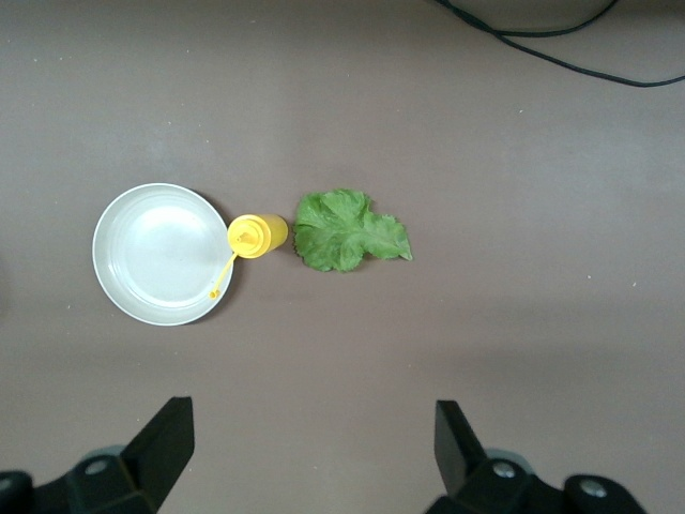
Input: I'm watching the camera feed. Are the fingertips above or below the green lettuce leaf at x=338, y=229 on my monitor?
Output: The fingertips appear below the green lettuce leaf at x=338, y=229 in the image.
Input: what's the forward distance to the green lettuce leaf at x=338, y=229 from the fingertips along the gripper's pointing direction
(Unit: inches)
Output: 15.9 in along the approach axis.
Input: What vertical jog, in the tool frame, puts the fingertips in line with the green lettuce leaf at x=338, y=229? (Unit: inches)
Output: Move 2.1 in up.
